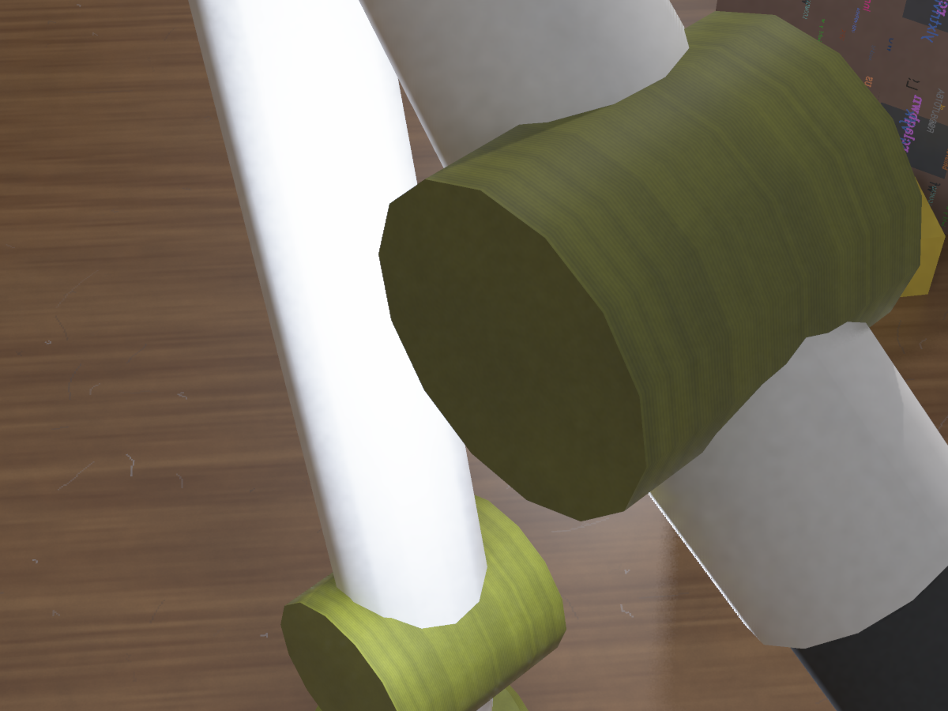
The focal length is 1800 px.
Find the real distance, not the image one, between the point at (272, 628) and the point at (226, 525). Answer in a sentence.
distance from the point at (272, 628) to the point at (226, 525) is roughly 5.6 cm
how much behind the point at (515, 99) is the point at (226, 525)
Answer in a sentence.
Compared with the point at (515, 99), the point at (226, 525) is farther from the lens by 45.9 cm.
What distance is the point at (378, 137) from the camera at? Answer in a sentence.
Looking through the camera, the point at (378, 137) is about 47.1 cm away.
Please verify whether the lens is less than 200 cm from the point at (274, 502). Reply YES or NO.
YES.
